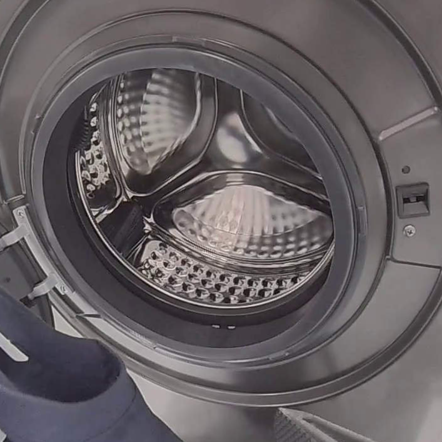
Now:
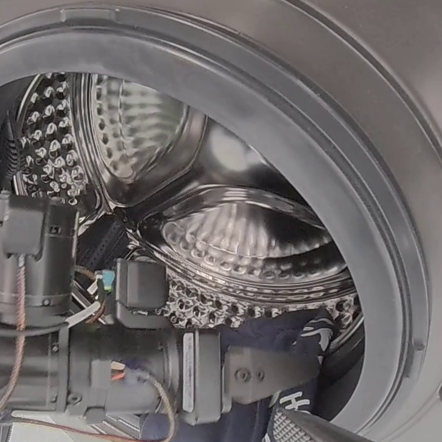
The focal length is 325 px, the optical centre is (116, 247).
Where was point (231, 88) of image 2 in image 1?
[256, 79]
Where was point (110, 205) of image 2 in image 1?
[128, 194]
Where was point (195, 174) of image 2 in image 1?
[203, 166]
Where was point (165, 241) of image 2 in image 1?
[174, 225]
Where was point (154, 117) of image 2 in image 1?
[171, 119]
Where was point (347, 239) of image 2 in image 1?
[313, 149]
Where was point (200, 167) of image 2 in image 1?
[208, 159]
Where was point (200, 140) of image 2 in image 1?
[209, 137]
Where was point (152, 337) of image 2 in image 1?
moved
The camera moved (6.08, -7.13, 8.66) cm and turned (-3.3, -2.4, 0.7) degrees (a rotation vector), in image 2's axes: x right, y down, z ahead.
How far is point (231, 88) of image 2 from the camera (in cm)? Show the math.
Same point in image 1: (256, 79)
Lens distortion: too large to triangulate
Depth ~ 8.1 cm
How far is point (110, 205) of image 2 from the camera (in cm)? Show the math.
Same point in image 1: (128, 194)
Lens distortion: small
Corrected for the turn = (128, 194) rotated by (3.3, 2.4, -0.7) degrees = (141, 174)
Shift in x = 141 - 110 = 31 px
Pixels from centre = 141 - 116 = 25 px
Depth = (focal length * move right - pixels from centre * move ahead) / shift = (325 * 6.08 - 25 * 8.66) / 31 = (1976 - 216.5) / 31 = 1759.5 / 31 = 56.8 cm
